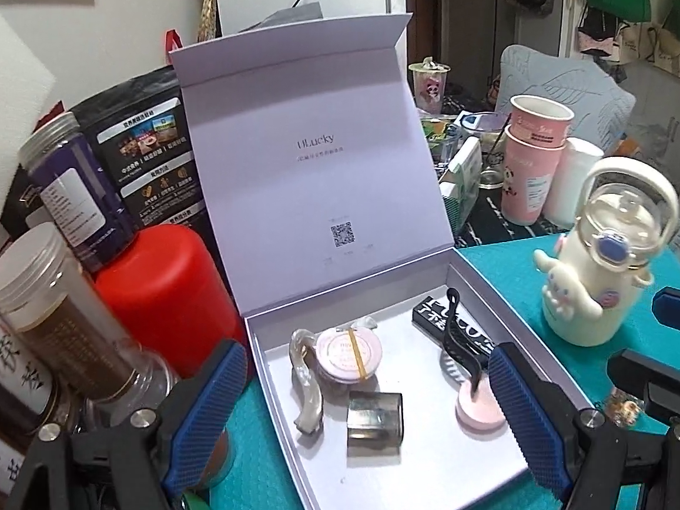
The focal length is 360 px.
Q: Distance between the red canister @ (160,295) and the small charm @ (625,407) please
Measure in cm. Format: JSON
A: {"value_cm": 37.6}
Q: The black labelled bar @ (439,319) to the pink round tin @ (348,351), how far, in cm? Format: JSON
A: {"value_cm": 10.2}
Q: farther from camera: the pink round compact or the black labelled bar? Format: JSON
A: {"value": "black labelled bar"}
